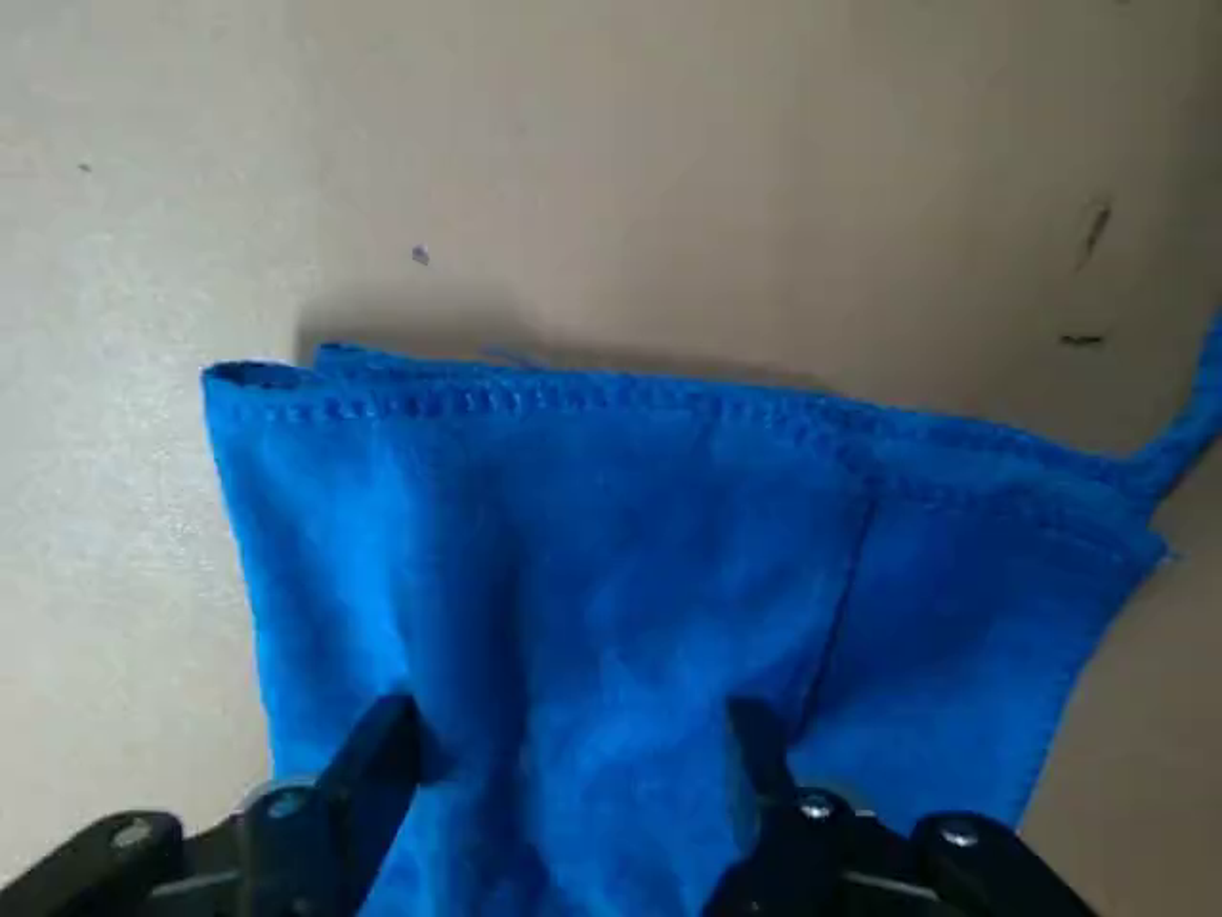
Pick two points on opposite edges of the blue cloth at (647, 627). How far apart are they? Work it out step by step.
True size ≈ 16.8 cm
Endpoints: (257, 635), (1112, 618)
Apparent size = √((1112 − 257)² + (635 − 618)²) = 855 px
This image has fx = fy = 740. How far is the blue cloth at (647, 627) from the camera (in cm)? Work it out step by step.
Distance from the camera = focal length × true size ÷ apparent size = 740 × 16.8 ÷ 855 = 14.5 cm
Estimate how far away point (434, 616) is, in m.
0.134
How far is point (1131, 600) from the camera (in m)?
0.152
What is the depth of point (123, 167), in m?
0.129
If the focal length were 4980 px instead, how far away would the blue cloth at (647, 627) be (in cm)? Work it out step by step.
Distance from the camera = focal length × true size ÷ apparent size = 4980 × 16.8 ÷ 855 = 97.9 cm
